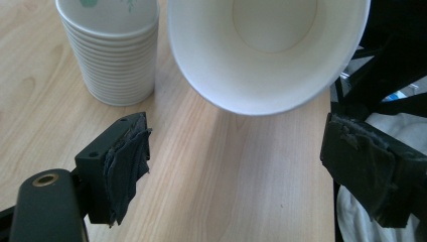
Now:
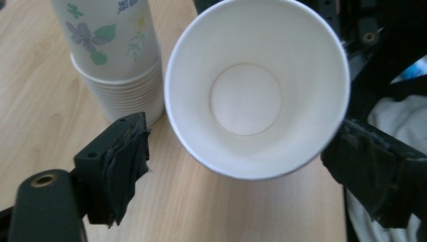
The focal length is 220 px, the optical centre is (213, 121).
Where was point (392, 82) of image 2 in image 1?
[382, 101]
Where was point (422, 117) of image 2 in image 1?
[414, 131]
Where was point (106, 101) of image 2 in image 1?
[90, 61]
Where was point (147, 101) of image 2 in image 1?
[138, 70]
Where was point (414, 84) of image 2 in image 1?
[405, 103]
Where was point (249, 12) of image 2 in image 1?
out of view
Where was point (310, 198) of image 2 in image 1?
[301, 200]
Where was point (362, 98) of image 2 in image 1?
[355, 109]
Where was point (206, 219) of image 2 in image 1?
[187, 211]
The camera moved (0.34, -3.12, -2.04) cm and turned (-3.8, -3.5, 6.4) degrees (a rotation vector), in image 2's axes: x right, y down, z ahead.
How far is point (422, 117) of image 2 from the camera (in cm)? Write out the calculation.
Same point in image 1: (414, 131)
Lens distortion: small
With the camera's turn undone = (414, 131) rotated by (3.8, 3.5, -6.4) degrees = (440, 92)
Parallax in y = 92 − 117 = -25 px
Pixels from centre = 92 − 121 = -29 px
Depth = (focal length × move down − pixels from centre × move ahead) ÷ parallax = (220 × (-3.12) − (-29) × (-2.04)) ÷ (-25) = (-686.4 − 59.16) ÷ (-25) = -745.56 ÷ (-25) = 29.8 cm
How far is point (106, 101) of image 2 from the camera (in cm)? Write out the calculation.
Same point in image 1: (90, 61)
Lens distortion: small
With the camera's turn undone = (90, 61) rotated by (3.8, 3.5, -6.4) degrees = (98, 61)
Parallax in y = 61 − 101 = -40 px
Pixels from centre = 61 − 121 = -60 px
Depth = (focal length × move down − pixels from centre × move ahead) ÷ parallax = (220 × (-3.12) − (-60) × (-2.04)) ÷ (-40) = (-686.4 − 122.4) ÷ (-40) = -808.8 ÷ (-40) = 20.2 cm
